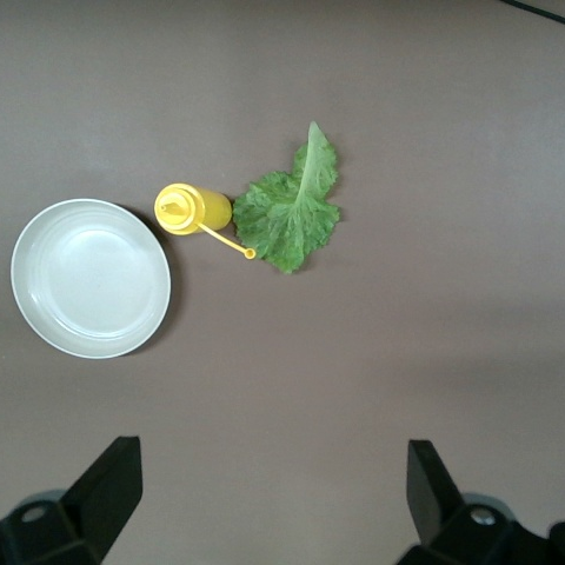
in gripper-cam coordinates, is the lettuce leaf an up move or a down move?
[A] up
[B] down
A
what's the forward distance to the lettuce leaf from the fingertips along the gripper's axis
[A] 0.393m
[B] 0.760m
A
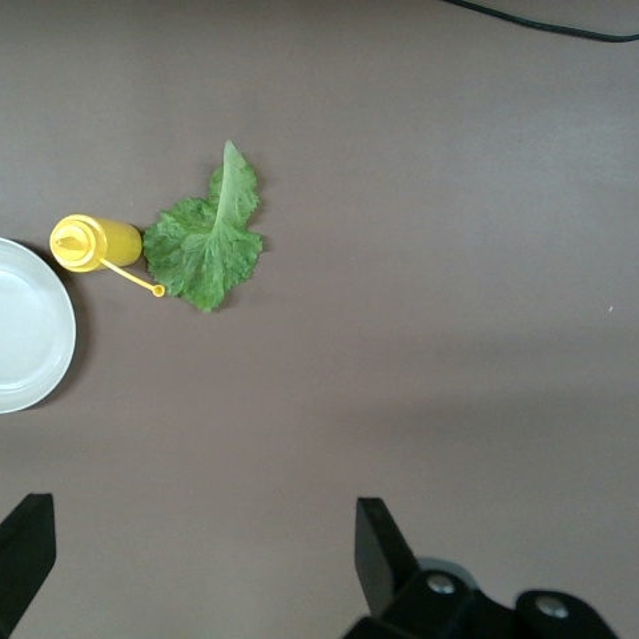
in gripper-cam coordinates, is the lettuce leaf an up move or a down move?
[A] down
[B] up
B
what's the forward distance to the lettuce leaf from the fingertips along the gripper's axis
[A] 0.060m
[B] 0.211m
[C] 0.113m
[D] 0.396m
D
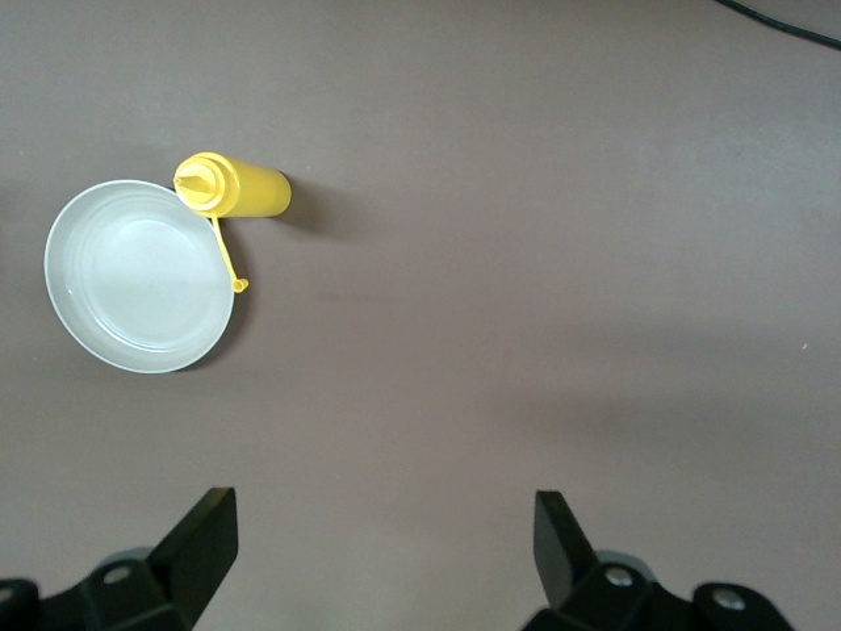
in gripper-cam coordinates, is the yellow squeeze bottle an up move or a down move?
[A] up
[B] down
A
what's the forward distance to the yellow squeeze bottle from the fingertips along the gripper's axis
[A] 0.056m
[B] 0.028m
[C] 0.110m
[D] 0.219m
D
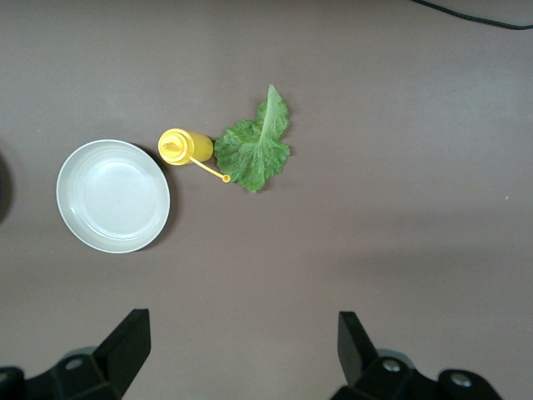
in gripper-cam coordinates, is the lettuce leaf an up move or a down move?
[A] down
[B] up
B
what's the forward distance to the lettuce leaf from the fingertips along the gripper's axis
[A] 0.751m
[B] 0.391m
B
